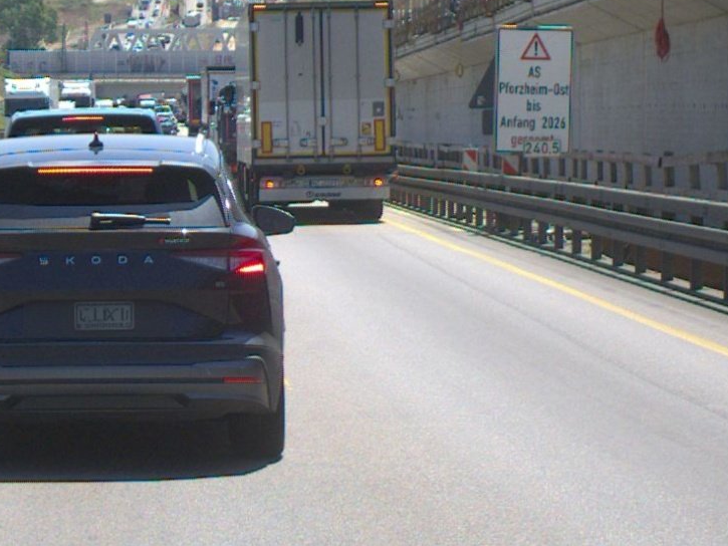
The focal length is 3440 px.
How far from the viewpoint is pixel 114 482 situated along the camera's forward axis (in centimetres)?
1560

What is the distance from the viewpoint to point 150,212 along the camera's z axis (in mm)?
15867

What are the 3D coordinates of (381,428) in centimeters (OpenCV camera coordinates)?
(9, 83, 1870)

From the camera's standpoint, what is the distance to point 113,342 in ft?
51.5

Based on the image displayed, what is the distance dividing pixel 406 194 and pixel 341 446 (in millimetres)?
46752

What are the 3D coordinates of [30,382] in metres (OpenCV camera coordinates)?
(-1.52, 0.50, 15.65)

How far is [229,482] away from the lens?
51.5 feet

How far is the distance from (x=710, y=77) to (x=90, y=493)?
45070mm

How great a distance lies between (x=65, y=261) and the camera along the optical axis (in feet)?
51.3

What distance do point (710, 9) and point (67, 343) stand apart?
140ft

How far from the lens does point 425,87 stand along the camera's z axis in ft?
201

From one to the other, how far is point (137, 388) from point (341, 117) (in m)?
46.2

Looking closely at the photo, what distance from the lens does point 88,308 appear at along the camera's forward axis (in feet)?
51.5

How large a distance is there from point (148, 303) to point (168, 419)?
1.85ft

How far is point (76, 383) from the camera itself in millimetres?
15632

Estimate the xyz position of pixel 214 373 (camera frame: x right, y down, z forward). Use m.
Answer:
(-0.68, 0.46, 15.66)

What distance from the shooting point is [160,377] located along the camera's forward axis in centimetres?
1562

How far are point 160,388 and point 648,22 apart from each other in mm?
50954
